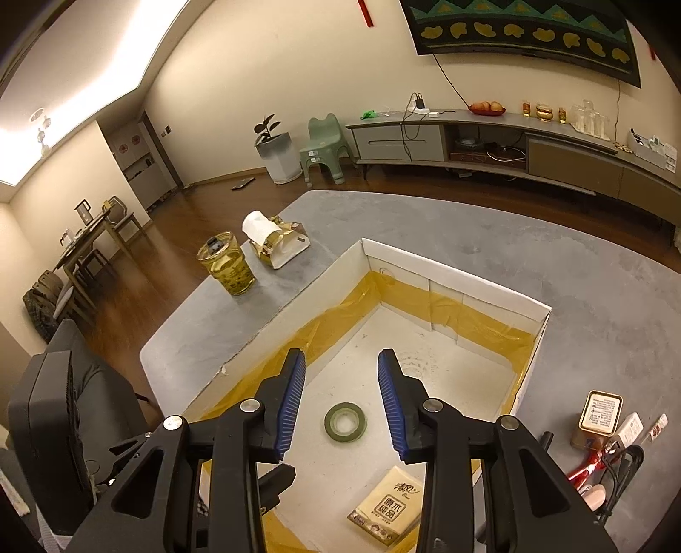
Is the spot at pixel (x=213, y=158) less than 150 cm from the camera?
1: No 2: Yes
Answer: 1
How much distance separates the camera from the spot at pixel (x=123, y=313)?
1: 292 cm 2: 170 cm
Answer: 2
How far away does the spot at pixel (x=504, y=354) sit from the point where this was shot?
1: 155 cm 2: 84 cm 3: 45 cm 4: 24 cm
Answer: 4
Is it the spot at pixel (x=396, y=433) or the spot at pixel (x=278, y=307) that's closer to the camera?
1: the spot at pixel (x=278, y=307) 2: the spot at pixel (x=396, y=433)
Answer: 2
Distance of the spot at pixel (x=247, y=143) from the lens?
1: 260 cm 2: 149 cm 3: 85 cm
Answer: 1
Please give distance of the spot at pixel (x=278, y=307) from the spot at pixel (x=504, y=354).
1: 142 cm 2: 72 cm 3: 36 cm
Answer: 3
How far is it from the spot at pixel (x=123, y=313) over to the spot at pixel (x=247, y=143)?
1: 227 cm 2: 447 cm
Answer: 1
